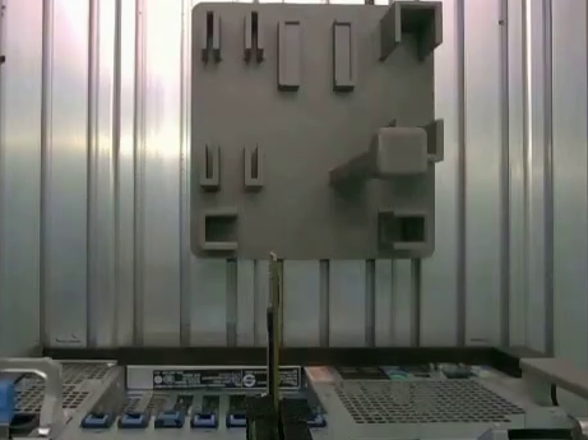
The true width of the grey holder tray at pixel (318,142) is 201 mm.
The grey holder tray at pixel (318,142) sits 428 mm from the camera.
